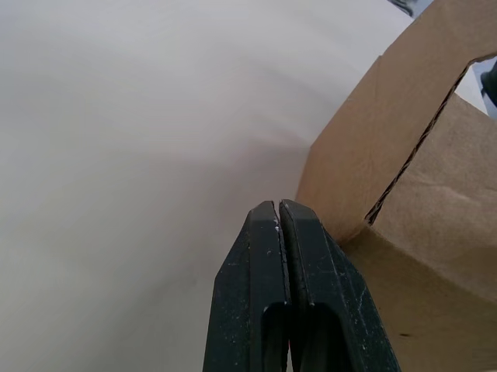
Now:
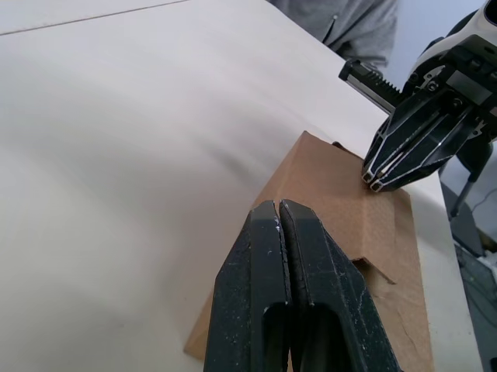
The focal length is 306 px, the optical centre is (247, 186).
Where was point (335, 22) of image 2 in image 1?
out of view
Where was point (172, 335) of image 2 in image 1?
hidden
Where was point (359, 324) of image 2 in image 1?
on the gripper
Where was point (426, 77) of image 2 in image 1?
out of view
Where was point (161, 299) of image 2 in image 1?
hidden
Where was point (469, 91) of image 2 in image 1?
out of view
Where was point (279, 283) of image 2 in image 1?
on the gripper
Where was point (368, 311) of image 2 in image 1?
on the gripper
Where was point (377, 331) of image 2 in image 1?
on the gripper
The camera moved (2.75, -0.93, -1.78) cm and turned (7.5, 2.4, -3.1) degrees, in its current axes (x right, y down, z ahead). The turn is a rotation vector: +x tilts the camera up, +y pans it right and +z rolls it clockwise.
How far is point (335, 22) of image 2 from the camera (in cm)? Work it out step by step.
Match in image 1: out of view, so can't triangulate
Depth: about 76.4 cm
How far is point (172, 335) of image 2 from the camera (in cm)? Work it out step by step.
Match in image 1: hidden, so can't triangulate
Depth: about 12.0 cm
